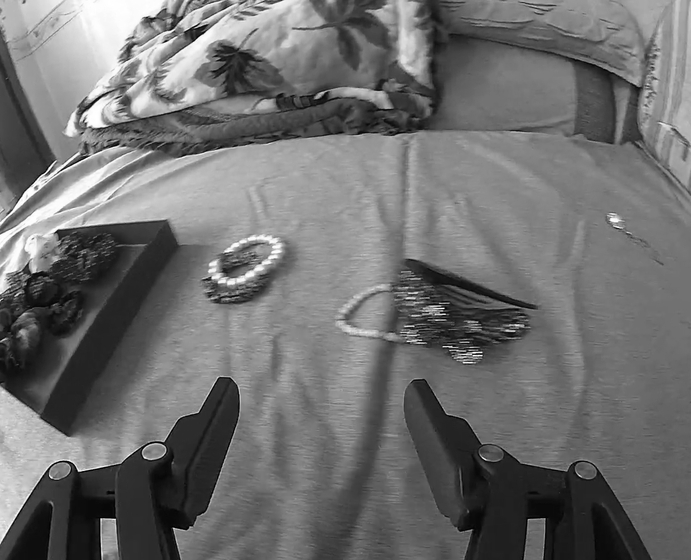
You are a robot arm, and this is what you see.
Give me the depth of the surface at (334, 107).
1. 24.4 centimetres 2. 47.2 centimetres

2.

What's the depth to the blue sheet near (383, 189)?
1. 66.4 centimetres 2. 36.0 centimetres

2.

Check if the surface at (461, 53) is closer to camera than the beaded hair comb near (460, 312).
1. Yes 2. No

2.

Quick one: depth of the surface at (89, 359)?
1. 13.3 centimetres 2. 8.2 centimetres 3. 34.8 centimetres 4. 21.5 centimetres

4.

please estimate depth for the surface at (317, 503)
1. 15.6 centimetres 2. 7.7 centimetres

1.

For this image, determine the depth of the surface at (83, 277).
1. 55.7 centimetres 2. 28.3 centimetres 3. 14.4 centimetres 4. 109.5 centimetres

2.

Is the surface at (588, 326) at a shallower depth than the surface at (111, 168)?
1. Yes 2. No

1.

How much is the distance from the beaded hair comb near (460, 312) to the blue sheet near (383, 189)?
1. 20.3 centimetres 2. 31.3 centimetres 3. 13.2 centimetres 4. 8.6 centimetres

1.

